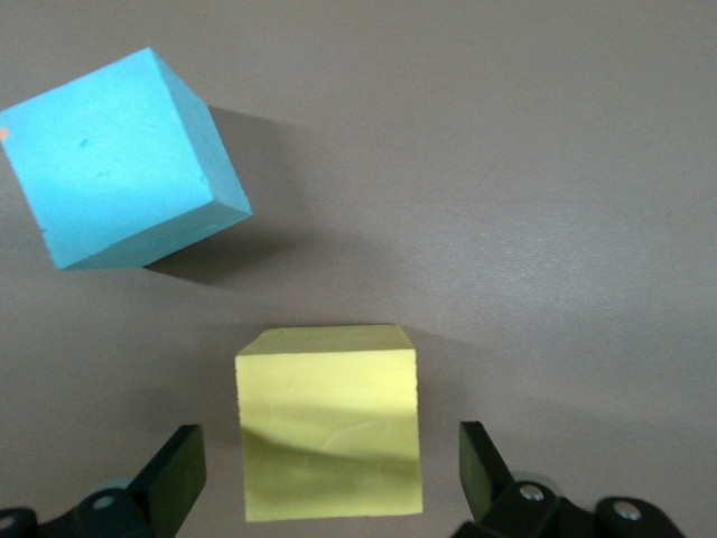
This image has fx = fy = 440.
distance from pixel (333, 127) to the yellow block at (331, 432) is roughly 5.4 in
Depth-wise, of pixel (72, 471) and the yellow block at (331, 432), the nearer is the yellow block at (331, 432).
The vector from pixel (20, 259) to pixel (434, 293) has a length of 7.9 in.
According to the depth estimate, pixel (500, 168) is 8.2 in from the camera.
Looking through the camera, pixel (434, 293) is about 8.3 in away.
